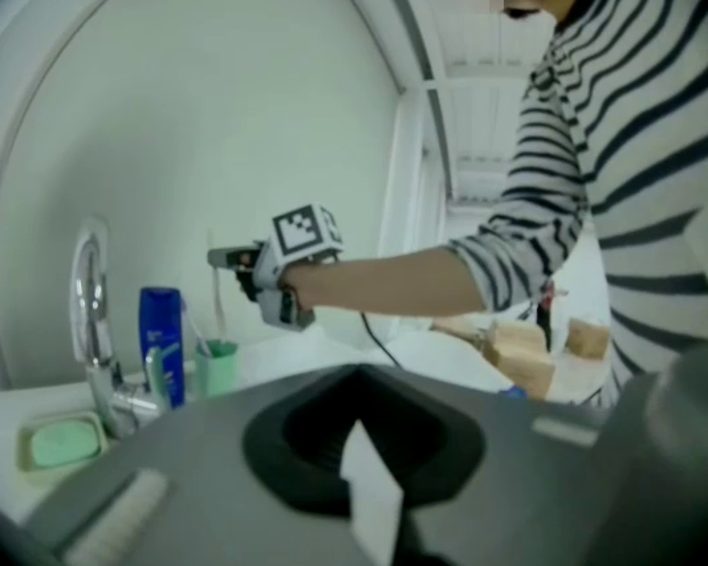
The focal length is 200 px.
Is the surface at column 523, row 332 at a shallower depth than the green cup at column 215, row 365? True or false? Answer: False.
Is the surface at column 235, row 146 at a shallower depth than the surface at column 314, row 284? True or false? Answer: False.
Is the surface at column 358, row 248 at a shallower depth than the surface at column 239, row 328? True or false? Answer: False.
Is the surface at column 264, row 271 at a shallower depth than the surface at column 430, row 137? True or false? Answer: True.
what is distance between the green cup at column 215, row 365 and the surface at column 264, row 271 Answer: 0.162 metres.
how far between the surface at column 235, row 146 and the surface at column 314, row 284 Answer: 0.439 metres.
